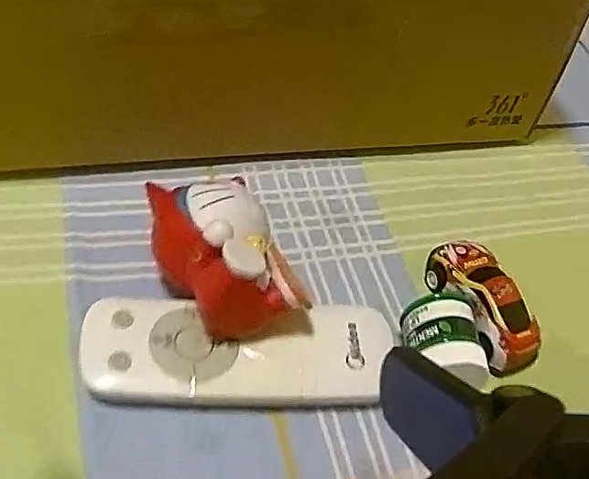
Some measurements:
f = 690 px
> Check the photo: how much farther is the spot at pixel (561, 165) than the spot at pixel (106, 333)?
5.3 in
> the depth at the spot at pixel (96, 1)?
8.9 in
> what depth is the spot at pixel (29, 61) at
9.4 in
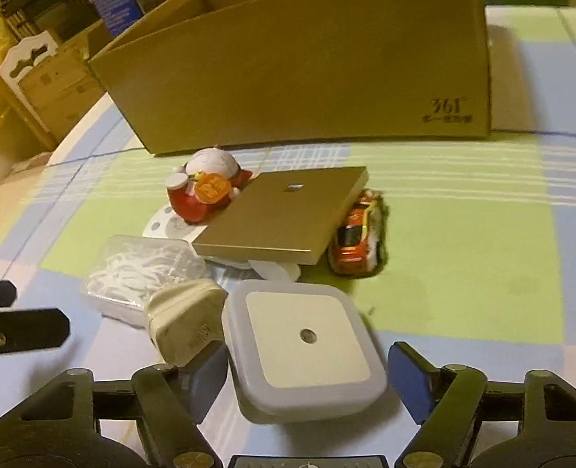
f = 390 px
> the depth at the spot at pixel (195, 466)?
2.1 in
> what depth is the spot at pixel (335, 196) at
8.9 in
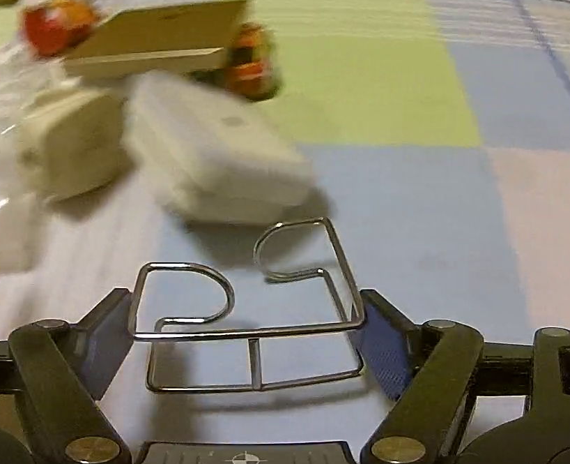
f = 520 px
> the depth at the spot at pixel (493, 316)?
7.3 in
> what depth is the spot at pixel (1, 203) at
8.6 in
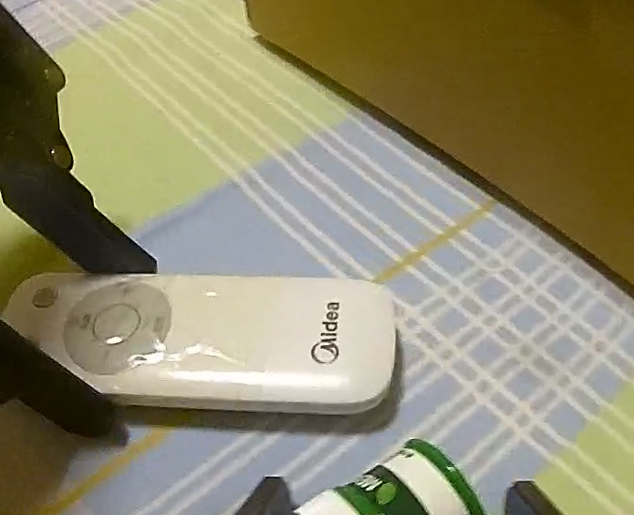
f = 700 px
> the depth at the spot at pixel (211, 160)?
9.9 in
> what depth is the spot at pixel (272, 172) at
9.6 in
